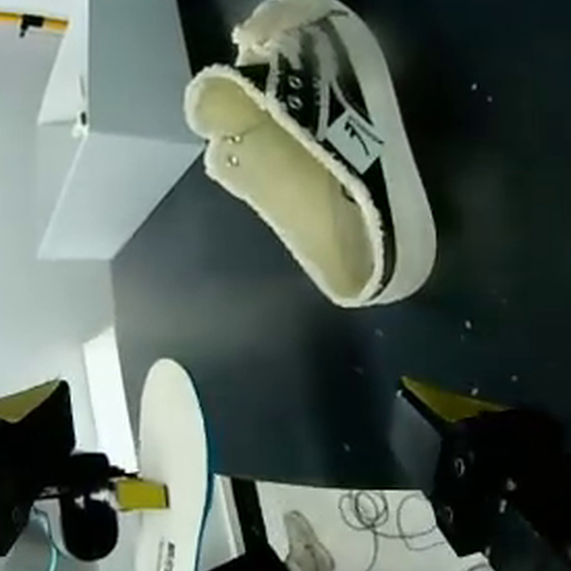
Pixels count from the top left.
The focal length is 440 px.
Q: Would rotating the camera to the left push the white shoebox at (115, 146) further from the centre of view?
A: no
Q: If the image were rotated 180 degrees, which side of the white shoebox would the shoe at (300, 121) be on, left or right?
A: left
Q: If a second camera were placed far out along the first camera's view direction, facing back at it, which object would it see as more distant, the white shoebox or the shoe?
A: the shoe
